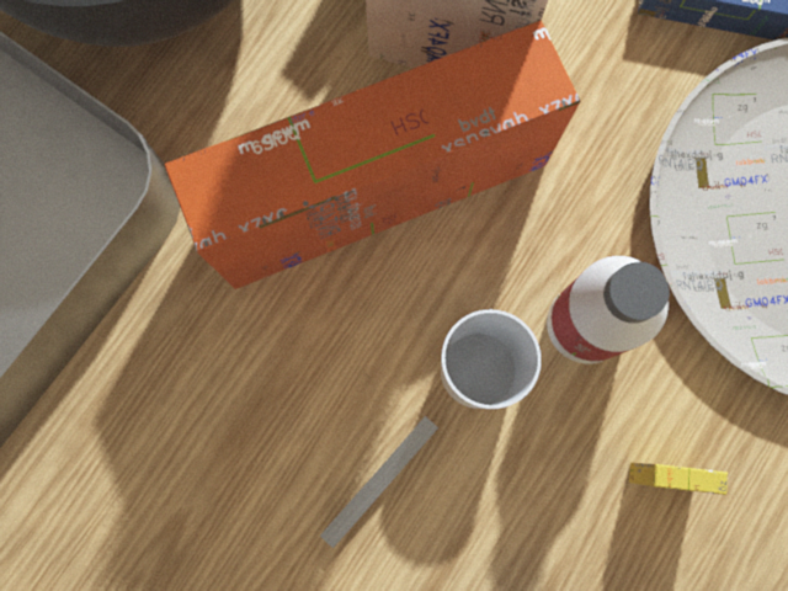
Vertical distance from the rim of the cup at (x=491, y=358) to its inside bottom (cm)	6.6
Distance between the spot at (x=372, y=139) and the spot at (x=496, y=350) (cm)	16.3
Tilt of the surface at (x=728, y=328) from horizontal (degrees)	22
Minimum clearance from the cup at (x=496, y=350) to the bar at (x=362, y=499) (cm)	2.0
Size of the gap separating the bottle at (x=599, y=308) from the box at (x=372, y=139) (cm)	8.1
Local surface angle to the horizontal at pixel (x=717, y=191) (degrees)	0
